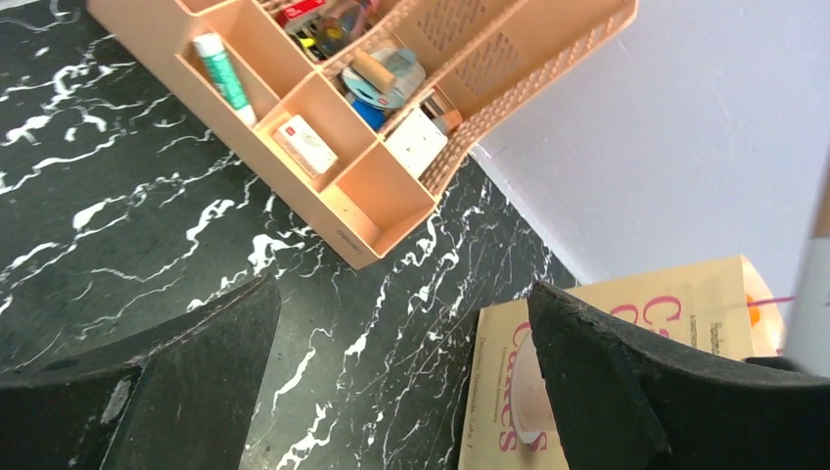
**Question:** For alignment with the paper bag at (x=684, y=303), would you move the gripper left or right?
A. right
B. left
**Answer:** A

**Question:** how far do I still have to push forward to be even with the paper bag at (x=684, y=303)
A. 70 mm
B. 99 mm
**Answer:** B

